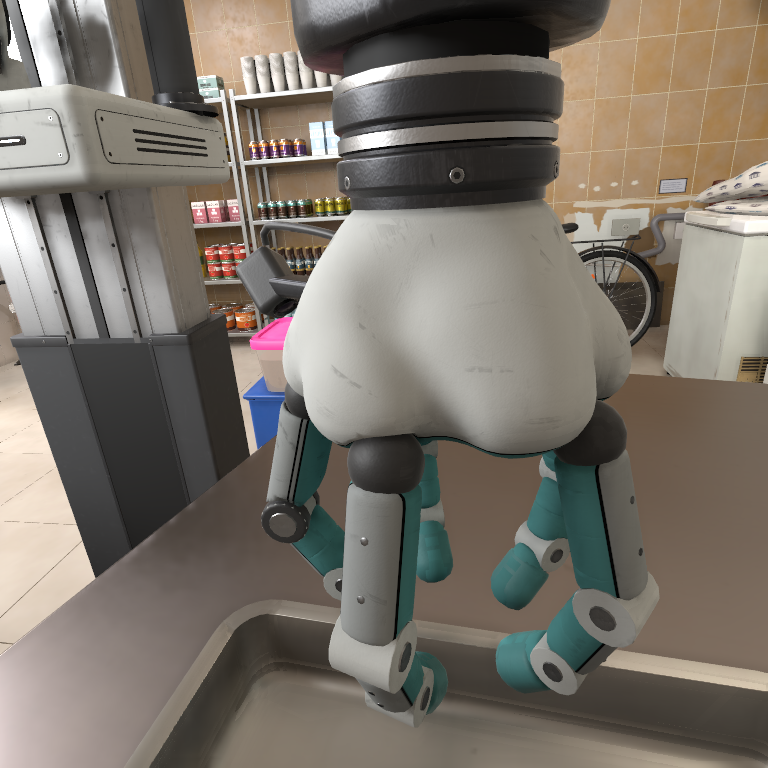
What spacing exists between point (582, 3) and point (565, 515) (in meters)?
0.12

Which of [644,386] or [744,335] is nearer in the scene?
[644,386]

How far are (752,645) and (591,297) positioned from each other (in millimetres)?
257

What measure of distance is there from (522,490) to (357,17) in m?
0.38

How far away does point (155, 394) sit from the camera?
0.75 m

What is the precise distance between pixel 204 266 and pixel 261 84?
133.3cm

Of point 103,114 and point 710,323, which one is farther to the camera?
point 710,323

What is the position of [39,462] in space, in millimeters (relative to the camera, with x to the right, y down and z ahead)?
(-1599, 364, 2333)

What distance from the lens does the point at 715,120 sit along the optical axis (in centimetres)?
320.4

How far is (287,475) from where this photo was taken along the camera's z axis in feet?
0.57

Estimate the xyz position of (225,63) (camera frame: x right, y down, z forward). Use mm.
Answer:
(-1108, -2240, 3512)

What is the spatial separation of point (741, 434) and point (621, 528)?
458 mm

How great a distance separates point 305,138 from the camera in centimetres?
361.5

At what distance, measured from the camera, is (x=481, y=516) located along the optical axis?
39.4 centimetres

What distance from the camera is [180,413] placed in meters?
0.76

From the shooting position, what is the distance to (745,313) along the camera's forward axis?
6.963ft

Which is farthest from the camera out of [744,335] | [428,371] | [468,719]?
[744,335]

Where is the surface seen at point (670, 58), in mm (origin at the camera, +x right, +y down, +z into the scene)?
(1779, -2021, 3120)

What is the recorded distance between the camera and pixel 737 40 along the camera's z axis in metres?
3.04

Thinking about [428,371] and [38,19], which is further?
[38,19]

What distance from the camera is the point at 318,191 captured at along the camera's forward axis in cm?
373.8

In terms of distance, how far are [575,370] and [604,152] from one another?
387.3cm

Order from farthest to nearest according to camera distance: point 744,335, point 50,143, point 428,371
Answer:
point 744,335 → point 50,143 → point 428,371
